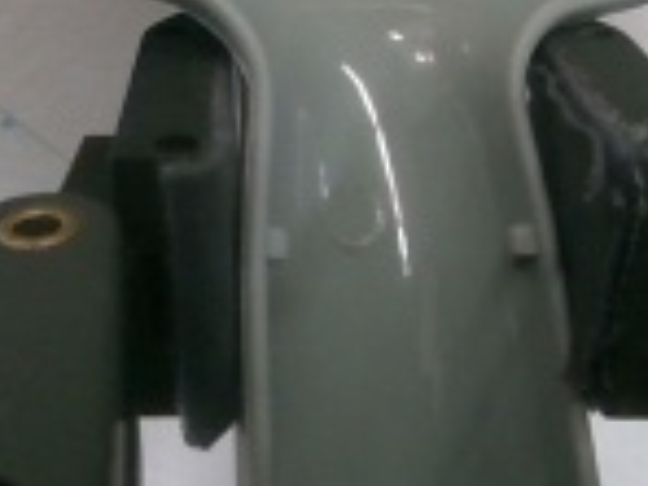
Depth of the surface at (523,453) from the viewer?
Roughly 8.6 centimetres
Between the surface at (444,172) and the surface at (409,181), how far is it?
Roughly 0.4 centimetres
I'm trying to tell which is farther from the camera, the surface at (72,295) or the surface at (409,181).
The surface at (409,181)
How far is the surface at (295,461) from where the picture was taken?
Roughly 8.5 centimetres
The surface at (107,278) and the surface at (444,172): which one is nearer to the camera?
The surface at (107,278)
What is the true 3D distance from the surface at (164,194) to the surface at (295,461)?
Roughly 2.6 centimetres
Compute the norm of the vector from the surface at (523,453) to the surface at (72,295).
Roughly 4.2 centimetres
